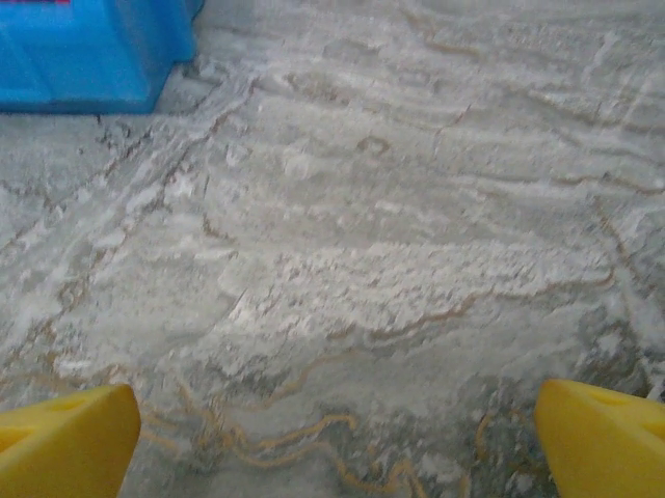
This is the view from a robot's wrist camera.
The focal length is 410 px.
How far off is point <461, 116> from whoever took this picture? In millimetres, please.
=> About 197 mm.
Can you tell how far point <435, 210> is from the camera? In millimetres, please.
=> About 166 mm.
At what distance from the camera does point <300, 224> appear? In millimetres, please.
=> About 163 mm.
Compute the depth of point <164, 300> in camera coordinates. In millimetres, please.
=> About 145 mm.
